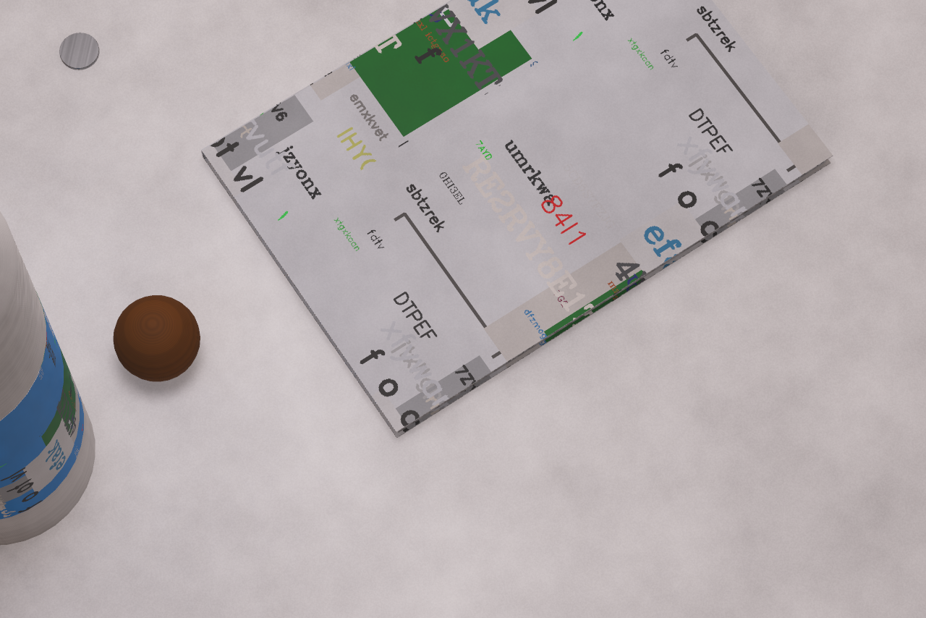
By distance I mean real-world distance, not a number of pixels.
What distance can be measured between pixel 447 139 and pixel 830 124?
0.607ft

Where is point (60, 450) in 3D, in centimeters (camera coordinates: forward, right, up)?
(116.7, -17.5, -6.1)

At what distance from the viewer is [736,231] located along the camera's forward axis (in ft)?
4.194

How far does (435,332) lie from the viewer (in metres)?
1.250

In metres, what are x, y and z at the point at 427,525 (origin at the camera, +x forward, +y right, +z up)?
(1.228, -0.016, -0.099)

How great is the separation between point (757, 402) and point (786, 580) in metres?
0.085

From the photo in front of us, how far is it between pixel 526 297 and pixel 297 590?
0.174 metres

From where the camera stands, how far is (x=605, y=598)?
1.216 metres

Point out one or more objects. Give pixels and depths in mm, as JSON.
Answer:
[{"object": "ball", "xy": [156, 338], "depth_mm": 1219}]

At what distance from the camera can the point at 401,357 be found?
1246 millimetres

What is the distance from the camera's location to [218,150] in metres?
1.283

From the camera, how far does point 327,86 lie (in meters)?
1.294

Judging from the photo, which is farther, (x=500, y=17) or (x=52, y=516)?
(x=500, y=17)

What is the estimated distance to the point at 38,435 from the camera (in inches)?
44.45

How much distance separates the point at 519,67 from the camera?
1298mm

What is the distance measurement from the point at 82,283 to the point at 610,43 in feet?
0.912

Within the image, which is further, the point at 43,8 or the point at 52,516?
the point at 43,8
